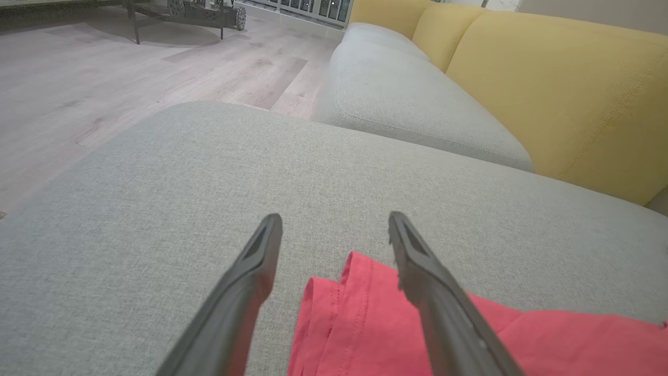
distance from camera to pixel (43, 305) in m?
0.15
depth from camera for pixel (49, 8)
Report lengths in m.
1.89
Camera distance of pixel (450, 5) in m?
1.93
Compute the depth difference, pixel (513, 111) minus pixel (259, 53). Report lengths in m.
-1.30
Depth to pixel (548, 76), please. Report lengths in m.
0.77
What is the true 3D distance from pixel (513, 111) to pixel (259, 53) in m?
1.94
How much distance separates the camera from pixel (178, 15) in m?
2.40
